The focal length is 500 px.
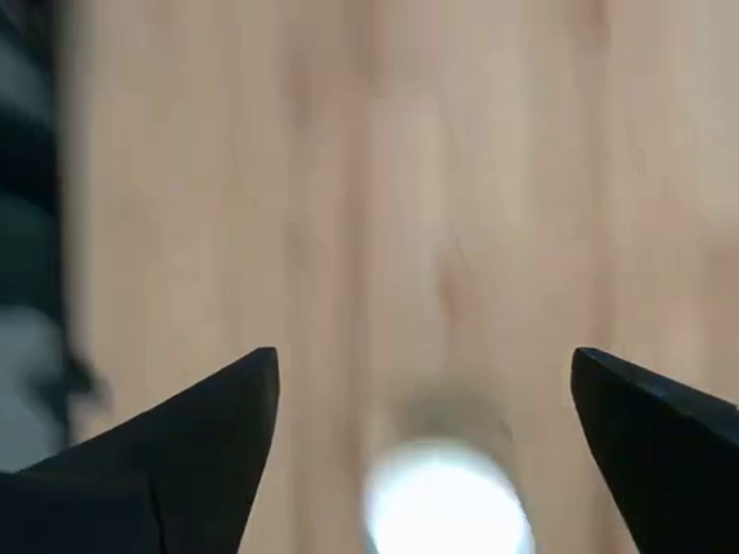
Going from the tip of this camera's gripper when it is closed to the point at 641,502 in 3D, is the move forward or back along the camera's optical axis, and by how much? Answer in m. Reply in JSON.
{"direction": "back", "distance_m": 0.027}

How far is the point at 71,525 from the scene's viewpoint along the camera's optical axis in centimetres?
4.6

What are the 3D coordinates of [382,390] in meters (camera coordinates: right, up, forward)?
(0.008, -0.066, 0.293)

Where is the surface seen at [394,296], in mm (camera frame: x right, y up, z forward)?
(15, -11, 291)

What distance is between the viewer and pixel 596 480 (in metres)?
0.271

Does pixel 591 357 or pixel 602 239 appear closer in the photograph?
pixel 591 357

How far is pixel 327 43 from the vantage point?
0.297m

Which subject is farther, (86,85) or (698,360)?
(86,85)

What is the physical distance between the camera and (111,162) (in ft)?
1.066

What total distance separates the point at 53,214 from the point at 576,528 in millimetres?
376

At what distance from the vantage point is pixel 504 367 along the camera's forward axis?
0.916ft

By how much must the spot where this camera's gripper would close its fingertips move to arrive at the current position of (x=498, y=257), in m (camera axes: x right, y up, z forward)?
(0.058, 0.030, 0.171)

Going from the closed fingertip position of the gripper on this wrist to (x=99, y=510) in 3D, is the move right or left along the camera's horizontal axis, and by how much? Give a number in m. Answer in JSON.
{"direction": "left", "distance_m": 0.041}

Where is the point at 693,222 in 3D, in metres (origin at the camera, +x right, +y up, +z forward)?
(0.173, 0.029, 0.260)

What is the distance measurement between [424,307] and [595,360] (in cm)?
19.1

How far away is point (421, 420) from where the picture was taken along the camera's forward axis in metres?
0.289

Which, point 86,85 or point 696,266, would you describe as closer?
point 696,266

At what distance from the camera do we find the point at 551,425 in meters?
0.275

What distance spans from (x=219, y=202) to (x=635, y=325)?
0.251m

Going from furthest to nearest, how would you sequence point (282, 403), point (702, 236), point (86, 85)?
point (86, 85) > point (282, 403) > point (702, 236)

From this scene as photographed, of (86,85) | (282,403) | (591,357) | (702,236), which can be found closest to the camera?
(591,357)

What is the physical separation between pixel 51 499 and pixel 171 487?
2.1 centimetres

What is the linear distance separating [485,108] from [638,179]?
0.091 m

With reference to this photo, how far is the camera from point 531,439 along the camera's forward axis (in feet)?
0.909

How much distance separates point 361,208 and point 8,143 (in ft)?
0.793

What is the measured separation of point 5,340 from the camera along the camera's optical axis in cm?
34.1

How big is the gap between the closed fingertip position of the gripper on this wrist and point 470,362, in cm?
18.2
